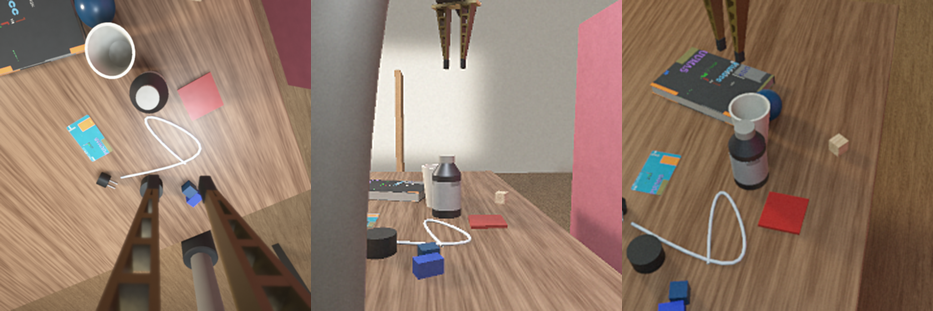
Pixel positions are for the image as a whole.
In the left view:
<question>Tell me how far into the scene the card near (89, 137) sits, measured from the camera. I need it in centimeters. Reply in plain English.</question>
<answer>Seen from the camera, the card near (89, 137) lies at a depth of 41.0 centimeters.</answer>
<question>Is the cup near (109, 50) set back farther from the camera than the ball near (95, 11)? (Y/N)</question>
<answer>Y</answer>
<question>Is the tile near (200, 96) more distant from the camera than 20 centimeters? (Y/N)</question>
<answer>Y</answer>
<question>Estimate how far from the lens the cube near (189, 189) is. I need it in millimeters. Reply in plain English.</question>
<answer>Relative to the camera, the cube near (189, 189) sits at a depth of 429 millimeters.</answer>
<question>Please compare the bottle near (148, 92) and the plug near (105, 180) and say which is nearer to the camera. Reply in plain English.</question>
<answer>When the bottle near (148, 92) and the plug near (105, 180) are compared by distance to the camera, the closer is the bottle.</answer>
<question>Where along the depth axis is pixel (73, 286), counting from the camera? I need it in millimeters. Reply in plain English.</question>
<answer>Measured from the camera, pixel (73, 286) is 1657 millimeters away.</answer>
